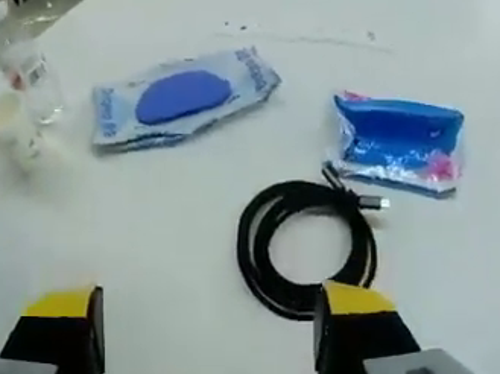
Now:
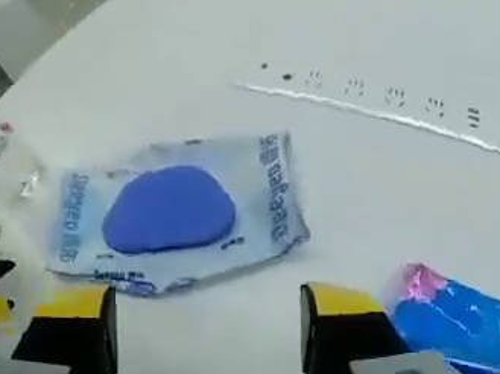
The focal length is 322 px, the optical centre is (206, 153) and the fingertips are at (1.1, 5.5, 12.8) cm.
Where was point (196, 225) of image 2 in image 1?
[206, 97]
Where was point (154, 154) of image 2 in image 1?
[162, 69]
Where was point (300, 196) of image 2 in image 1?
[271, 66]
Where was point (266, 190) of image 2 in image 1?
[247, 71]
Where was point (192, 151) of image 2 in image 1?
[191, 63]
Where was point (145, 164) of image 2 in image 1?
[157, 75]
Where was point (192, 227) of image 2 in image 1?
[203, 99]
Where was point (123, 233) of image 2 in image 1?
[152, 112]
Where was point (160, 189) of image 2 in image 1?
[173, 85]
